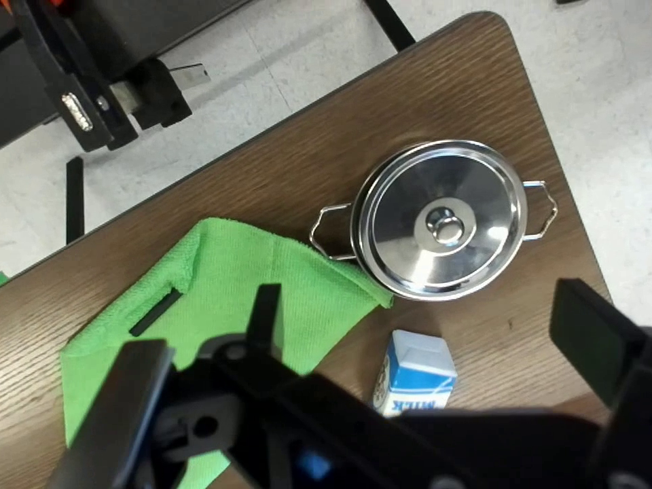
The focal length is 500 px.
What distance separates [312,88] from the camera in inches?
38.34

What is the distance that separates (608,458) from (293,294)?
0.257 meters

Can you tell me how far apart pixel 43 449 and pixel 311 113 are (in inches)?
13.44

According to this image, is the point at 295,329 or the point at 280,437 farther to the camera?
the point at 295,329

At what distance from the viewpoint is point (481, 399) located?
38.0 cm

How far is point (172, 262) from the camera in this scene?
0.325m

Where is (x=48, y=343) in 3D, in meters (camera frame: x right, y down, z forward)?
(-0.201, 0.072, 0.366)

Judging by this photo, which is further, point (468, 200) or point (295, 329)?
point (295, 329)

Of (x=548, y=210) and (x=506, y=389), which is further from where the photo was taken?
(x=506, y=389)

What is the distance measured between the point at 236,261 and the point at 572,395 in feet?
0.905

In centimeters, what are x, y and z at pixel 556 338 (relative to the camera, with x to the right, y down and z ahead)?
(7.4, 3.0, 15.8)

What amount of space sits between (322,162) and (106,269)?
165 mm

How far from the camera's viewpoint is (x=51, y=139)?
39.88 inches

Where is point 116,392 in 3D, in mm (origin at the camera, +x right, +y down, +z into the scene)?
(-41, 29, 100)

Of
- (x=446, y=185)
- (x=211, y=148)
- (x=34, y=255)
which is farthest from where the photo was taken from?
(x=34, y=255)

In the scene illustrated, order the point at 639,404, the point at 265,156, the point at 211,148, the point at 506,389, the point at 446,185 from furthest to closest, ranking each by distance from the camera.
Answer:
the point at 211,148 > the point at 506,389 > the point at 265,156 > the point at 446,185 > the point at 639,404

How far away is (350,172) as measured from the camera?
12.45 inches

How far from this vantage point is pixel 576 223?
328 millimetres

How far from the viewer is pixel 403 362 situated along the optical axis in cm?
32.2

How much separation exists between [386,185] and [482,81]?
0.088m

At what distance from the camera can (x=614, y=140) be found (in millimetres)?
1002

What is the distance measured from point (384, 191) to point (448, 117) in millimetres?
66

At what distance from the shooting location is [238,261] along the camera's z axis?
1.083 ft
